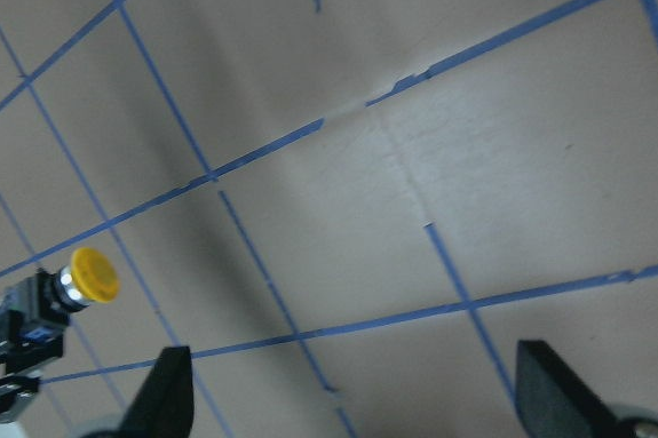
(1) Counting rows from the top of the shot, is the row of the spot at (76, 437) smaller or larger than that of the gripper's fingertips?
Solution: larger
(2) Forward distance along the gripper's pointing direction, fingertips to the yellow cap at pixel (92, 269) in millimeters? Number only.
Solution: 249
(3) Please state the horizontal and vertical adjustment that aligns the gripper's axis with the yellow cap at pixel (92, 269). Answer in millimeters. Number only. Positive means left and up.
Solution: +183, -52
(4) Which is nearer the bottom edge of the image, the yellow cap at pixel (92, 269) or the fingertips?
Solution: the fingertips
